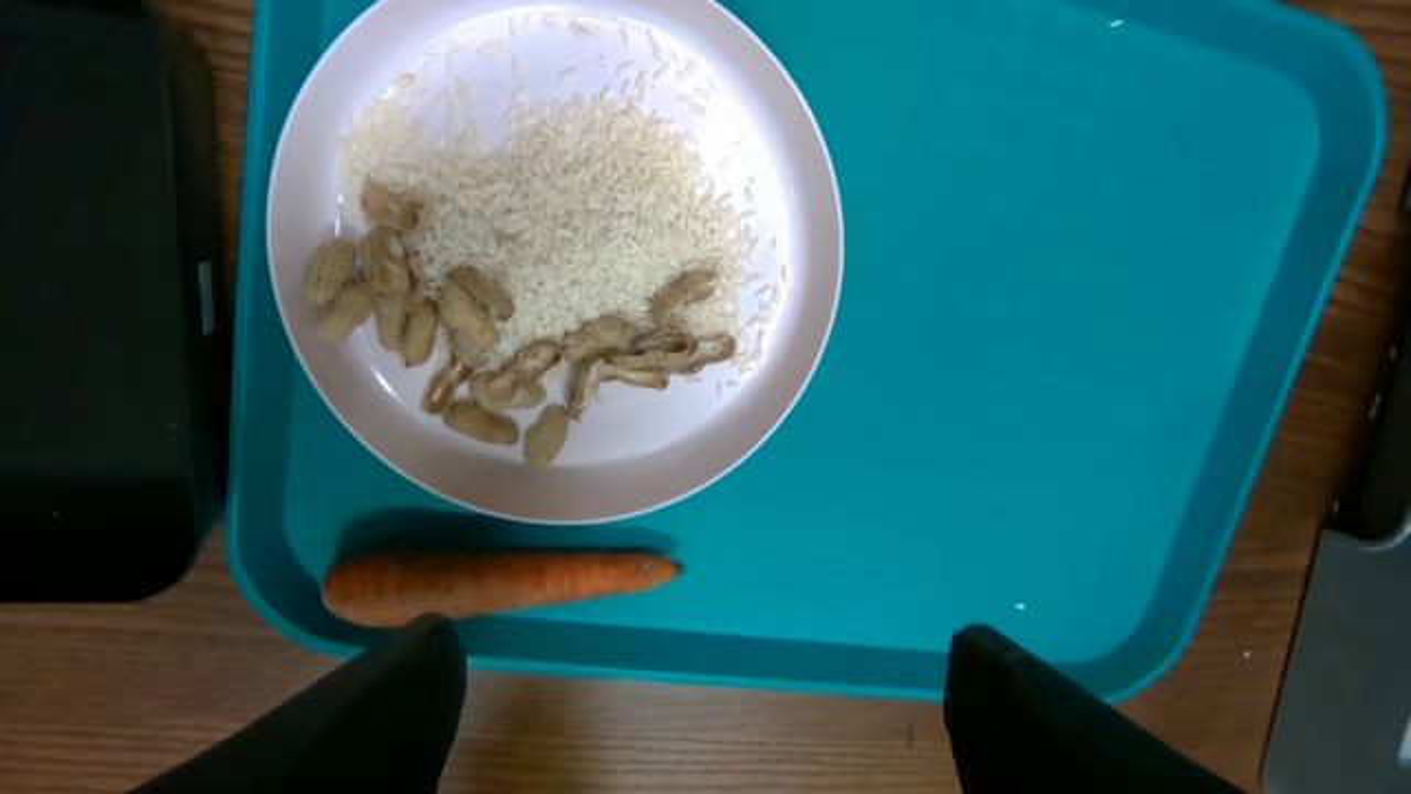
Could the gripper sweep through the whole right half of the photo and hit the carrot?
no
Does the carrot appear somewhere other than right of the photo's centre?
yes
